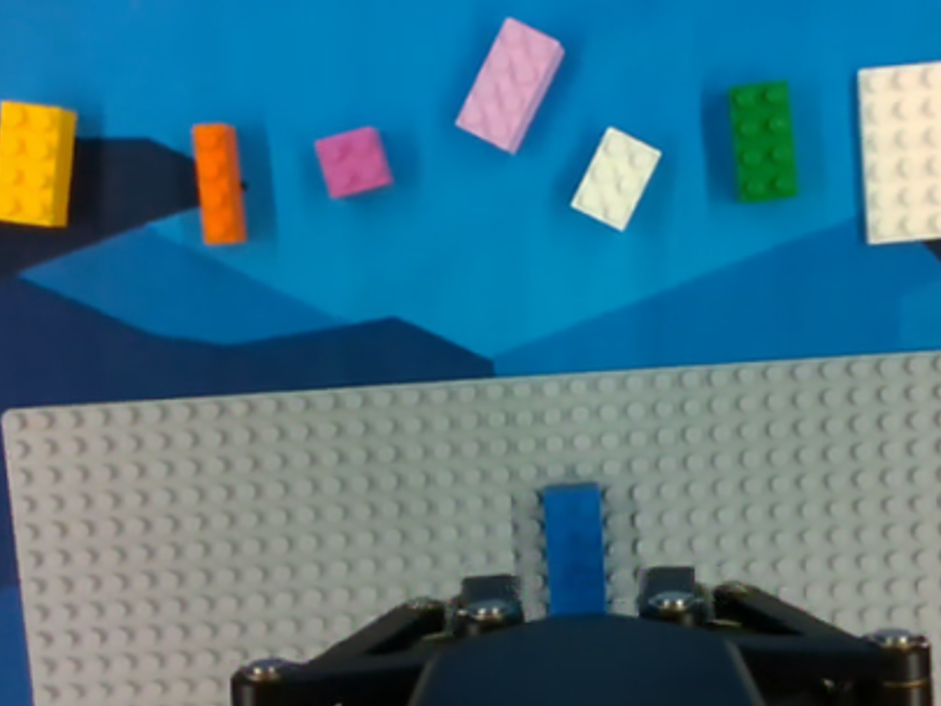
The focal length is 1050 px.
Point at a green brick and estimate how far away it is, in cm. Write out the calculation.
Pixel: (756, 101)
Endpoints: (757, 84), (769, 199)
Apparent size = √((769 - 757)² + (199 - 84)²) = 116 px
True size ≈ 3.2 cm
Distance = focal length · true size / apparent size = 1050 · 3.2 / 116 = 29.0 cm
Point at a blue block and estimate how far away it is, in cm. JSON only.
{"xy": [570, 502], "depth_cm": 29.2}
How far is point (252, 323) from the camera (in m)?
0.299
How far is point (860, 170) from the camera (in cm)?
29.7
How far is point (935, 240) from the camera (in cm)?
29.9
